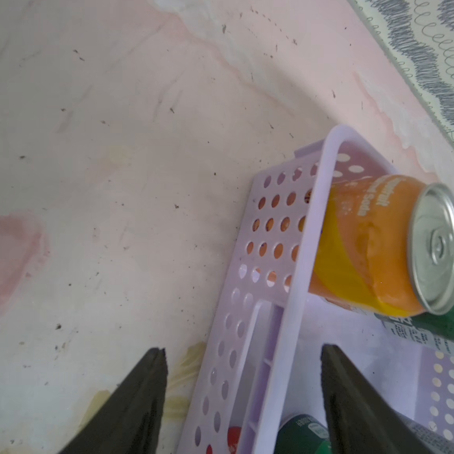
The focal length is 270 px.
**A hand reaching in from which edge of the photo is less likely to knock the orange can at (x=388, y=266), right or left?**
left

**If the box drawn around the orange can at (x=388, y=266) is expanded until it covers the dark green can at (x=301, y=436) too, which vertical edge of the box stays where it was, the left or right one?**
right

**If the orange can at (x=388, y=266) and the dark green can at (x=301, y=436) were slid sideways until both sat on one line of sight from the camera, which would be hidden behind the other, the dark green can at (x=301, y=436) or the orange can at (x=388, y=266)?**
the dark green can

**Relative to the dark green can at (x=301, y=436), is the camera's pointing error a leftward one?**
yes

